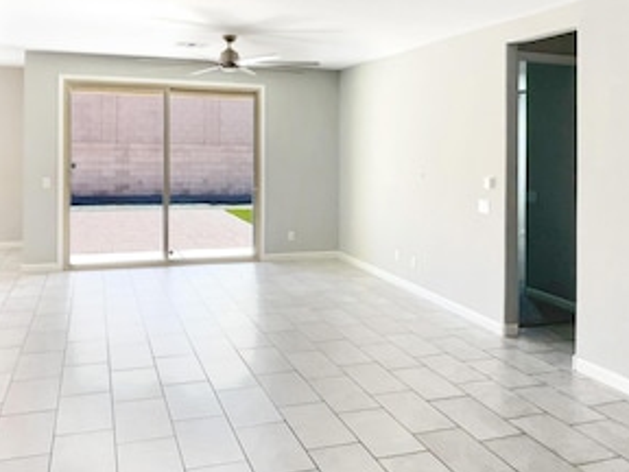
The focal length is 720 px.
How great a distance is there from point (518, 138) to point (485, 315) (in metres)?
1.49

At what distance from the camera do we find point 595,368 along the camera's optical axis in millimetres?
4658

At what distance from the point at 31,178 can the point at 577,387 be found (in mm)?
6822

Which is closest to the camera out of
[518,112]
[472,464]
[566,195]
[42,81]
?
[472,464]

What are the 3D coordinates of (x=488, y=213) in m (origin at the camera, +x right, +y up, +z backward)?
(1.48, 0.18, -6.15)

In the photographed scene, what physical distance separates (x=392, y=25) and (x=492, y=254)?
6.91 ft

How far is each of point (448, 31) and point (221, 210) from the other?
517 centimetres

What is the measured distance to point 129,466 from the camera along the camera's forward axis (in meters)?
3.31

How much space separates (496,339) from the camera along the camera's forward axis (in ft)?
18.9

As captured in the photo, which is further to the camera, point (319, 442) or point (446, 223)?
point (446, 223)

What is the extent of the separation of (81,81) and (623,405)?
7.33 metres

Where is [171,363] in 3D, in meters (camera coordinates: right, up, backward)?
(-1.00, -0.91, -5.06)

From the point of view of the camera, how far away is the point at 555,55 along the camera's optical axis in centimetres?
655

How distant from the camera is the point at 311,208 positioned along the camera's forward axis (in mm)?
10103

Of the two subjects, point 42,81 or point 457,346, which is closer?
point 457,346

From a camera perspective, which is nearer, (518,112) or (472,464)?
(472,464)

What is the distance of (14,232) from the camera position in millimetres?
10532

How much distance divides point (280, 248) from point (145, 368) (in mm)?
5112

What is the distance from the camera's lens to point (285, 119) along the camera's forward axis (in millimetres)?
9930

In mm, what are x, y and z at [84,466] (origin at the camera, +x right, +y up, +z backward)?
(-1073, -1080, -3312)

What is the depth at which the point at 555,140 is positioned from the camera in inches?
286

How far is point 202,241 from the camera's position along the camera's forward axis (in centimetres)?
1083

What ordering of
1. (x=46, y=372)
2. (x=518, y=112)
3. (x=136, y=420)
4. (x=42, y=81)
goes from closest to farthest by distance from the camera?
(x=136, y=420) → (x=46, y=372) → (x=518, y=112) → (x=42, y=81)
